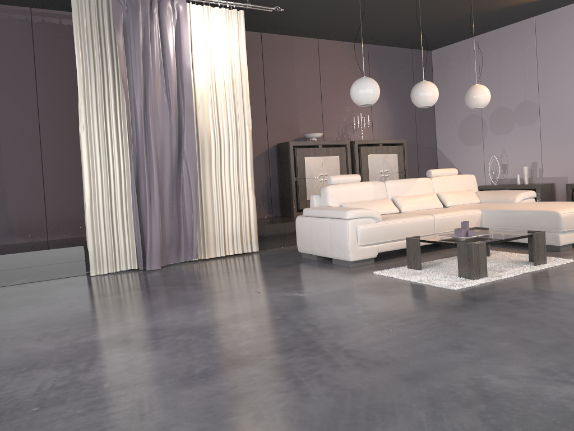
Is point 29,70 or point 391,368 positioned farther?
point 29,70

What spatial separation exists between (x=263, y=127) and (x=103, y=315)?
172 inches

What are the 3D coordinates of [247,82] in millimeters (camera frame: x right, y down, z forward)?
(-465, -1277, 5840)

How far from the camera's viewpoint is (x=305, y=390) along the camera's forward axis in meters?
1.99

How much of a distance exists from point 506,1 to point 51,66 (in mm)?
5790

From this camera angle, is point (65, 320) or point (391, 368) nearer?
point (391, 368)

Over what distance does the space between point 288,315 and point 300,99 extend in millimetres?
4977

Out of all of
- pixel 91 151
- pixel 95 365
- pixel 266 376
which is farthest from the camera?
pixel 91 151

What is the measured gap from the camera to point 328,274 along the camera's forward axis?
433cm

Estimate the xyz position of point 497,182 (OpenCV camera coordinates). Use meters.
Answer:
(3.39, -0.13, 8.00)

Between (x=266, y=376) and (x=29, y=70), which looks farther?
(x=29, y=70)

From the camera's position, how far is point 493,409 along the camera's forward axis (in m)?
1.74

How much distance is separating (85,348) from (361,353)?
4.89 feet

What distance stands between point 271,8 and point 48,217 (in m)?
3.60

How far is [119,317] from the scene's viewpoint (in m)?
3.31

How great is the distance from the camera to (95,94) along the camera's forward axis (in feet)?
16.3

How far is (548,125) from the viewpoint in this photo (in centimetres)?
720

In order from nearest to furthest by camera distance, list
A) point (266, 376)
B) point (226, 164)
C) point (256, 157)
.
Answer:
point (266, 376) < point (226, 164) < point (256, 157)

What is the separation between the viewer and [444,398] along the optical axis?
185 cm

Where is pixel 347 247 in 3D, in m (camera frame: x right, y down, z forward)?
(0.56, 0.51, 4.54)

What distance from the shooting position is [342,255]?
4621 mm

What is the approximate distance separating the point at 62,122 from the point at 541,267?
5274 millimetres

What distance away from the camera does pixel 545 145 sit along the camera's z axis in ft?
23.8
